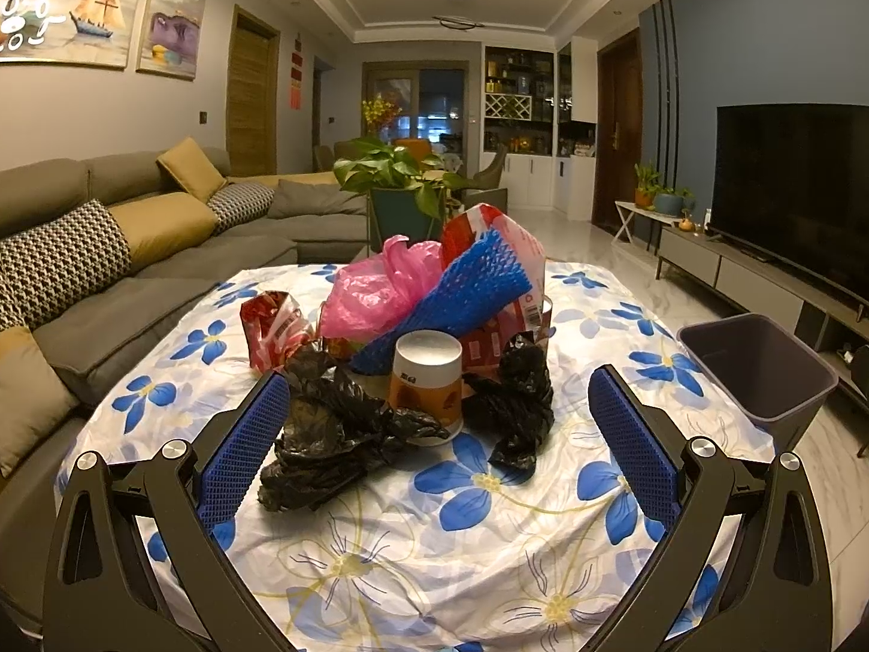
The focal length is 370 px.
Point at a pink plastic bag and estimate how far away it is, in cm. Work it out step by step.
Pixel: (378, 286)
Edges: (319, 328), (441, 250)
Size in the image = √((441 - 319)² + (328 - 250)²) = 145 px
Real size ≈ 12.4 cm
Depth = focal length × real size / size in the image = 370 × 12.4 / 145 = 31.6 cm
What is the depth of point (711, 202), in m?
2.04
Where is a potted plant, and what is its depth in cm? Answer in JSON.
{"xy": [396, 178], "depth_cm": 70.1}
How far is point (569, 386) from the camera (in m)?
0.33
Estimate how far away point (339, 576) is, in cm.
16.1
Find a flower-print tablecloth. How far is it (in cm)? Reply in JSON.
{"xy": [503, 562], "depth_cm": 17.4}
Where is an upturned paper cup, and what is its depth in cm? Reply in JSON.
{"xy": [429, 382], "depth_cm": 25.8}
